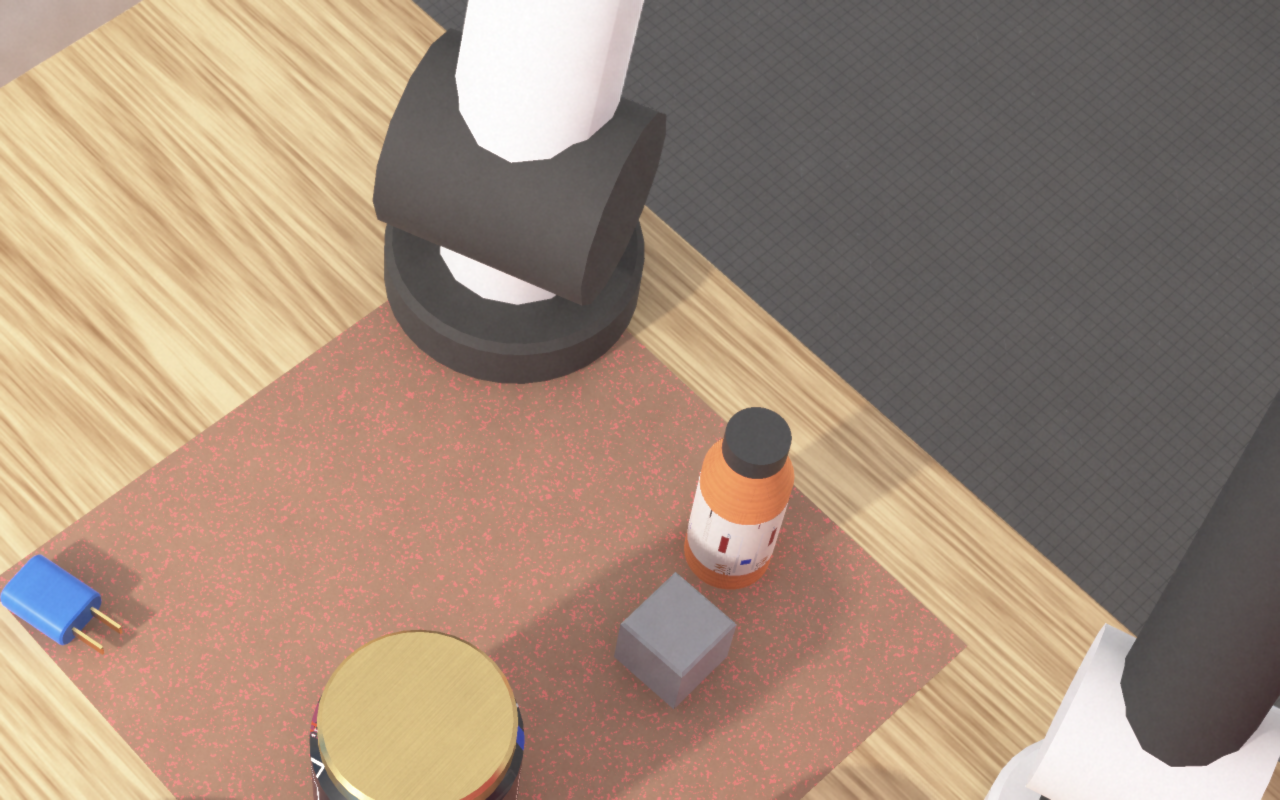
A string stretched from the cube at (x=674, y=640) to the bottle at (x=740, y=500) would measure 7.2cm.
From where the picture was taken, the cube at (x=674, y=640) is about 104.7cm away.
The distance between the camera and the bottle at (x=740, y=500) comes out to 103.6cm.
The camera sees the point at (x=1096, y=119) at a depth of 233.0cm.
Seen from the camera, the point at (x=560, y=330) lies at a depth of 113.2cm.
